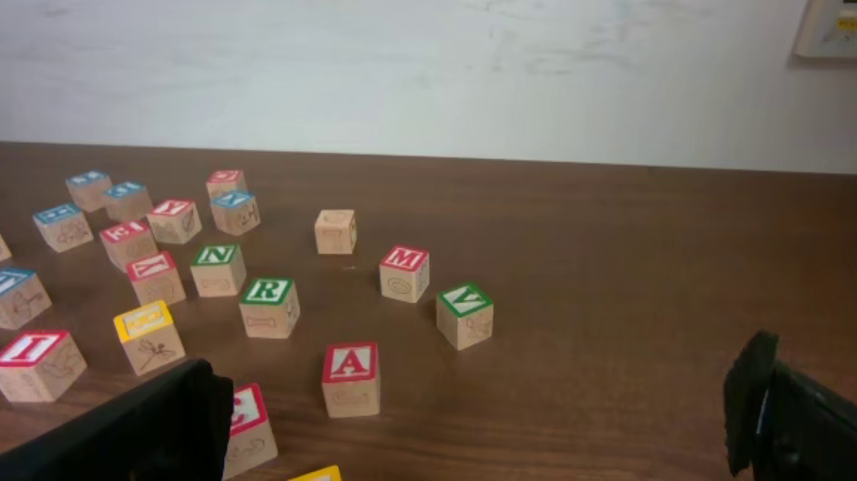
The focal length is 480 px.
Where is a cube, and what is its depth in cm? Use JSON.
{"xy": [146, 327], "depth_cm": 30.8}
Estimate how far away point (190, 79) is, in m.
0.605
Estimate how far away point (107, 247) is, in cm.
40.5
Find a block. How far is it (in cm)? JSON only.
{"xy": [36, 368], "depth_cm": 28.0}
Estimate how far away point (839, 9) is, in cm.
49.6
